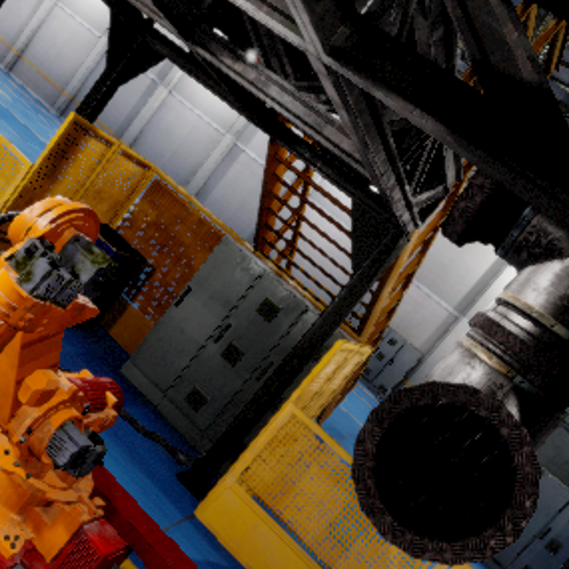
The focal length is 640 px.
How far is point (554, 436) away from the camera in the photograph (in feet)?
43.5

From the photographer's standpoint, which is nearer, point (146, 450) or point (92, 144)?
point (146, 450)

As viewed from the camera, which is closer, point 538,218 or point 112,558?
point 538,218

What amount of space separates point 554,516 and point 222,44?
11.3m

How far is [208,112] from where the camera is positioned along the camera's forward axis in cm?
2727

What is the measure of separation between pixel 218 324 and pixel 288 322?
0.88m

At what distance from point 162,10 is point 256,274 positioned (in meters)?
3.52

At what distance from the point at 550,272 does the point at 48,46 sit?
3209 centimetres

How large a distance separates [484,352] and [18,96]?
88.5 ft

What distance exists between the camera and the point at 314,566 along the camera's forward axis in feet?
19.0

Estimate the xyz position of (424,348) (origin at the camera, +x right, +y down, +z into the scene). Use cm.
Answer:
(505, 238, 2357)

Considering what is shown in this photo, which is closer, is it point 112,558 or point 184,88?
point 112,558

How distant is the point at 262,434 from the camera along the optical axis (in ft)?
20.1

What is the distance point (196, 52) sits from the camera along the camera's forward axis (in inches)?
209

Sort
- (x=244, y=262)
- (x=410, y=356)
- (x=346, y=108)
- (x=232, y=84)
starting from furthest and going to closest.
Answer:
(x=410, y=356)
(x=244, y=262)
(x=232, y=84)
(x=346, y=108)

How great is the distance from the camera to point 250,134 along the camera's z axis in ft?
87.3

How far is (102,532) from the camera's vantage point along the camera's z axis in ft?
11.7

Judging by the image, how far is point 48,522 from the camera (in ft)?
11.7

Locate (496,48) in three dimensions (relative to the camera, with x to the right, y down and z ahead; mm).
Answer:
(778, -869, 2468)

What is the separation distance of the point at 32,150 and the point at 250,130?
1110 centimetres

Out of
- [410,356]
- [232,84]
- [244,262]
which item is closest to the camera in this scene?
[232,84]

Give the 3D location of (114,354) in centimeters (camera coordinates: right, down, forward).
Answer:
(-229, 95, 841)

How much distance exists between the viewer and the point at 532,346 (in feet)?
7.80
